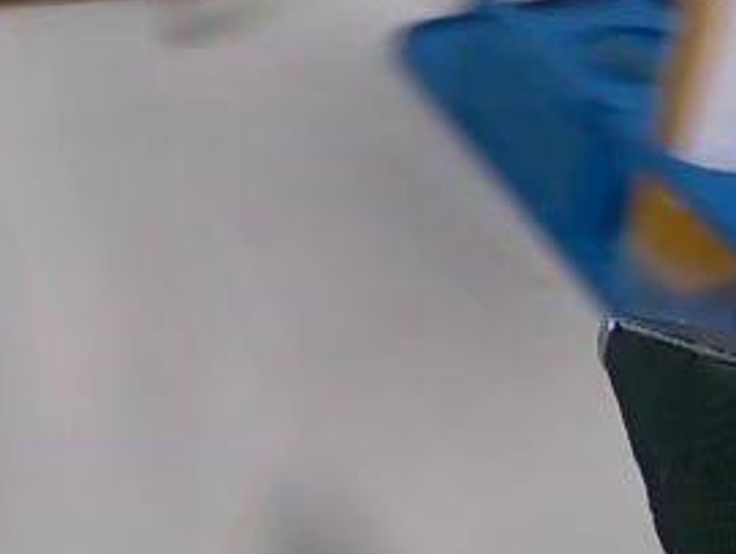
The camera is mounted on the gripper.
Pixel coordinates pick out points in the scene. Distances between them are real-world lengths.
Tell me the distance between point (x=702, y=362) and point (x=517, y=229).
18.2 centimeters.
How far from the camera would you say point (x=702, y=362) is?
9.3 centimeters.
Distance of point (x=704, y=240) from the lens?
22.0 centimeters.
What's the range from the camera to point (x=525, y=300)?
25.3 centimeters.
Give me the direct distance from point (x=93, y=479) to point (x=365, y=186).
11.6 centimeters.
